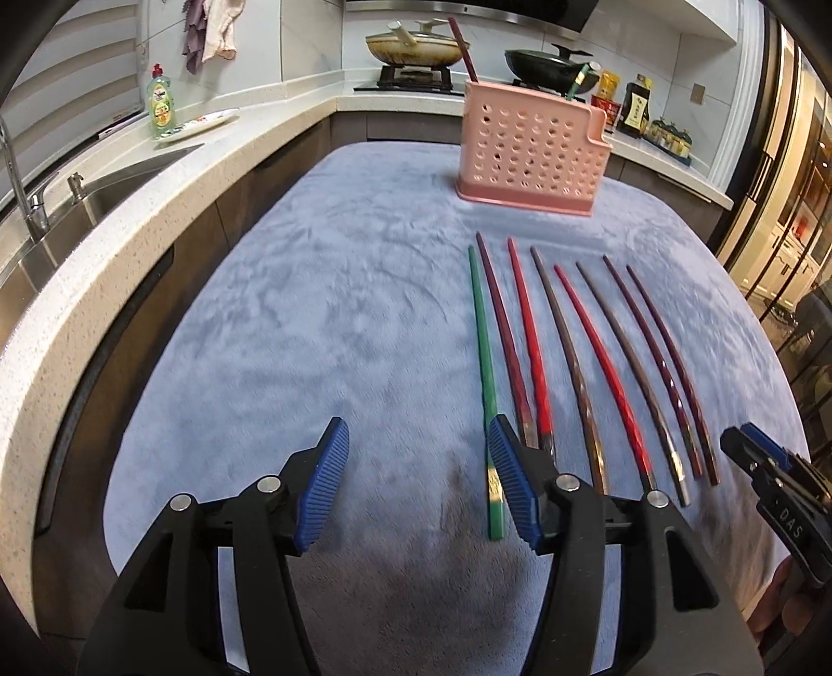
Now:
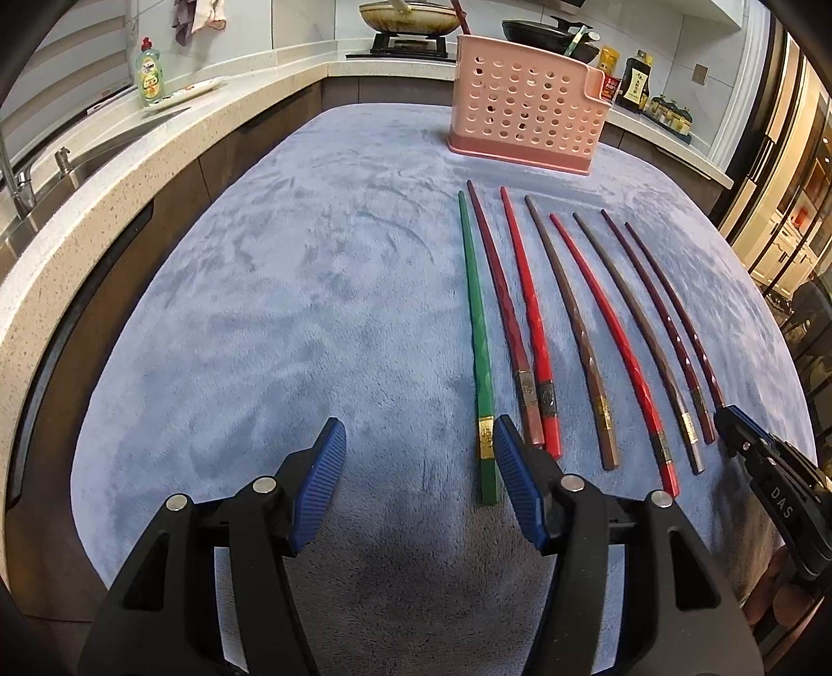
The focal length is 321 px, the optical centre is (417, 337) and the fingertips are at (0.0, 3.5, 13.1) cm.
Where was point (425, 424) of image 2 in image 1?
[442, 473]
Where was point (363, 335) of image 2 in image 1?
[386, 394]
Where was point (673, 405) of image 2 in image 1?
[663, 446]
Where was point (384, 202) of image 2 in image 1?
[399, 257]
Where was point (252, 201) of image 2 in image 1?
[273, 252]
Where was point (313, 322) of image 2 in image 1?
[340, 381]
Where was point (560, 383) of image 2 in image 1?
[559, 433]
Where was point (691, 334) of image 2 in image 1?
[683, 377]
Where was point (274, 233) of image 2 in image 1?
[296, 289]
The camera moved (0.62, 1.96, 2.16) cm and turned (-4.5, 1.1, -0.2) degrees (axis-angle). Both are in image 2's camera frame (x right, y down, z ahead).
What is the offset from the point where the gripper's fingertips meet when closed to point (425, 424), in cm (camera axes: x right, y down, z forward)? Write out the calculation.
In image 1: (442, 473)
Lens distortion: too large to triangulate
Depth ≈ 14.0 cm
Right of the camera = (x − centre x) × depth / focal length = (425 − 417) × 14.0 / 321 = 0.3 cm
Down from the camera = (y − centre y) × depth / focal length = (424 − 337) × 14.0 / 321 = 3.8 cm
Offset = (right, down, depth) − fingertips = (0.3, 3.8, 14.0) − (0.0, 3.5, 13.1) = (0.3, 0.3, 0.9) cm
Is that point where the fingertips would close? maybe
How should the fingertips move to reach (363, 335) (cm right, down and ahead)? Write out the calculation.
In image 1: (386, 394)
Lens distortion: small
With the camera's turn undone = (386, 394) rotated by (4.5, -1.1, 0.2) degrees = (380, 368)
Parallax in y = 368 − 335 = 33 px
Pixels from centre = 368 − 337 = 31 px
Depth = (focal length × move down − pixels from centre × move ahead) / parallax = (321 × 1.96 − 31 × 2.16) / 33 = (629.16 − 66.96) / 33 = 562.2 / 33 = 17.0 cm
Right of the camera = (x − centre x) × depth / focal length = (363 − 417) × 17.0 / 321 = -2.9 cm
Down from the camera = (y − centre y) × depth / focal length = (335 − 337) × 17.0 / 321 = -0.1 cm
Offset = (right, down, depth) − fingertips = (-2.9, -0.1, 17.0) − (0.0, 3.5, 13.1) = (-2.9, -3.6, 3.9) cm
Is that point where the fingertips would close? no
